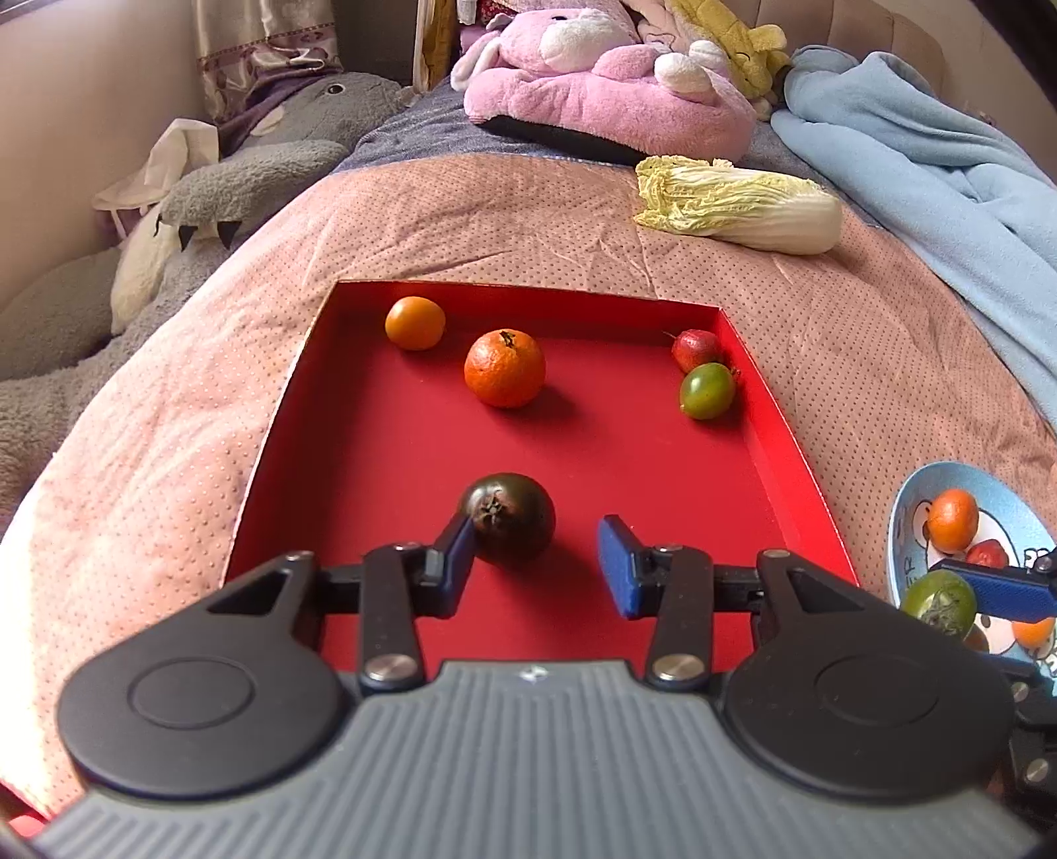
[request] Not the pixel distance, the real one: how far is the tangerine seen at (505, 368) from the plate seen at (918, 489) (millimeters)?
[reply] 255mm.
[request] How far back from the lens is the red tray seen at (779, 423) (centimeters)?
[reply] 22.9cm.
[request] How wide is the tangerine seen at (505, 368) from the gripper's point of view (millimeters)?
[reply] 41mm.
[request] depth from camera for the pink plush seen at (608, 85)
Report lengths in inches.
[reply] 18.1in.
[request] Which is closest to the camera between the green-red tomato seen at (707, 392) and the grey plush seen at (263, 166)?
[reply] The green-red tomato.
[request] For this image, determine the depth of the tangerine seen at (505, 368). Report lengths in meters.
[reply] 0.233m.
